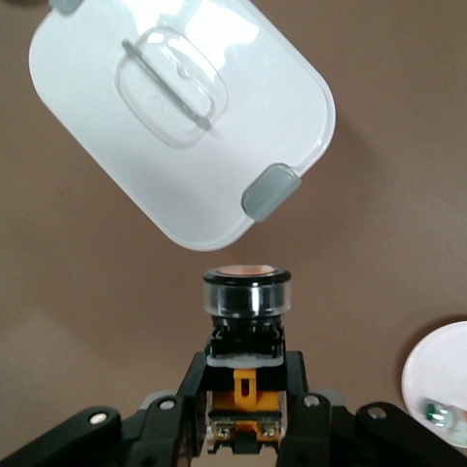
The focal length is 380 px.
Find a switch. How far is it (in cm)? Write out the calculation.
Pixel: (247, 291)
Endpoints: (205, 291), (290, 291)
Apparent size = 290 - 205 = 85 px
True size ≈ 3.1 cm
Distance from the camera = focal length · true size / apparent size = 380 · 3.1 / 85 = 13.9 cm
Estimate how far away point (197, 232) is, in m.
0.414
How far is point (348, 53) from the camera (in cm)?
51.4
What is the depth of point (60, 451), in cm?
9.5
